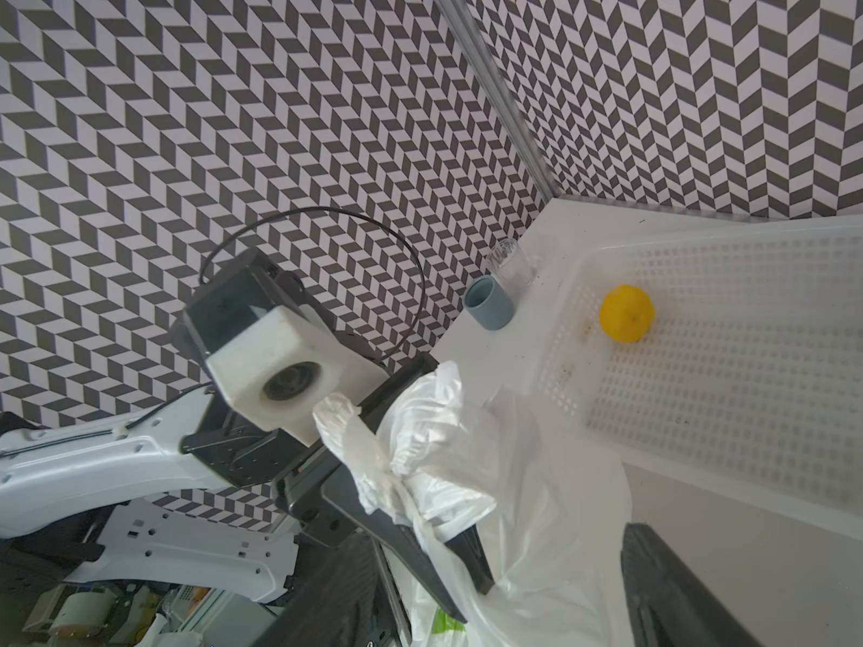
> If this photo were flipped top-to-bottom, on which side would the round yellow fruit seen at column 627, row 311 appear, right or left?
right
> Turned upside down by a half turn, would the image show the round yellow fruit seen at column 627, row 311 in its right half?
no
